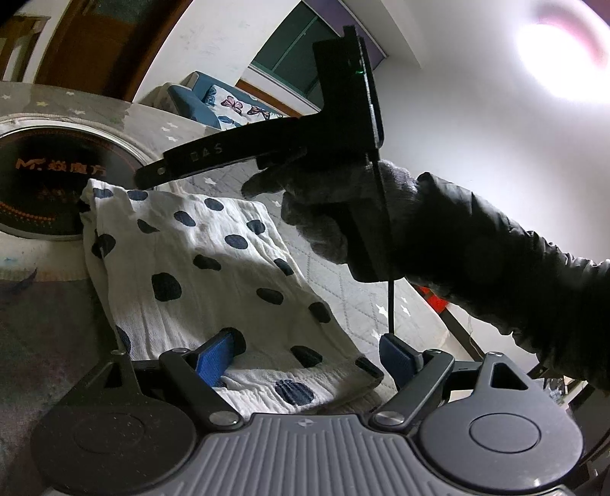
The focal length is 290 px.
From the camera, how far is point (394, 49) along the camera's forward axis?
281.3cm

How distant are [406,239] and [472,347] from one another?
3073mm

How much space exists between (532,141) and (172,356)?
3.471 metres

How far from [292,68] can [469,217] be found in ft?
11.502

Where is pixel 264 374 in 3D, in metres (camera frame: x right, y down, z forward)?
(-0.022, 0.057, 0.142)

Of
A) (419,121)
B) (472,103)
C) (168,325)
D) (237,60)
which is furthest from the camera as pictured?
(419,121)

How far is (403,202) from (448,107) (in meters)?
3.504

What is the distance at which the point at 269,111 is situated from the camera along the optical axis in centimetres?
219.0

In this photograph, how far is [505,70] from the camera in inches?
81.75

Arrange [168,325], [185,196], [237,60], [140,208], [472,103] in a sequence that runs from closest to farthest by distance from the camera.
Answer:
[168,325], [140,208], [185,196], [237,60], [472,103]

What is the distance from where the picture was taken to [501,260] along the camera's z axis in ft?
0.640

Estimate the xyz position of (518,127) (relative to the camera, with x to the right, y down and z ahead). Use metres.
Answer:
(2.313, -1.539, 2.165)

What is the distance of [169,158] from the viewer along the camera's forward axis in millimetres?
152

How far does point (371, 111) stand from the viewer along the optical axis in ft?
0.453

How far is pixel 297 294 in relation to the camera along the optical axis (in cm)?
21.6

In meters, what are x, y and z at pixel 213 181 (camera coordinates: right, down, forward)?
(-0.132, -0.122, 0.374)

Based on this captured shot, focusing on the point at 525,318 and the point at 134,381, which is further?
the point at 525,318

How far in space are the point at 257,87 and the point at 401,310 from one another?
288.6 cm

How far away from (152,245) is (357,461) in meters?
0.173

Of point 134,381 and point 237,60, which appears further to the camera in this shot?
point 237,60

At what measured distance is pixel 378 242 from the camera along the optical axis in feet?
0.679

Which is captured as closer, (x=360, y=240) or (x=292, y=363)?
(x=292, y=363)

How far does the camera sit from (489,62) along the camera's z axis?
2.174m
